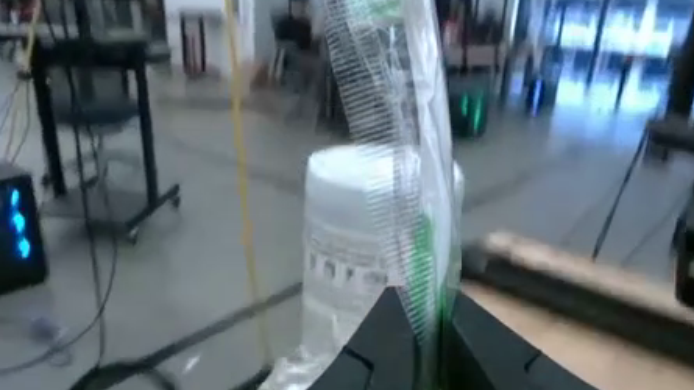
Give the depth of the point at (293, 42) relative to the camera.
approx. 5.1 m
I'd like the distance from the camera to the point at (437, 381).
approx. 0.1 m
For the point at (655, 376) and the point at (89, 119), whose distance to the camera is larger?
the point at (89, 119)
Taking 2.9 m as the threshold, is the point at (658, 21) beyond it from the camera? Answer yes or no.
yes
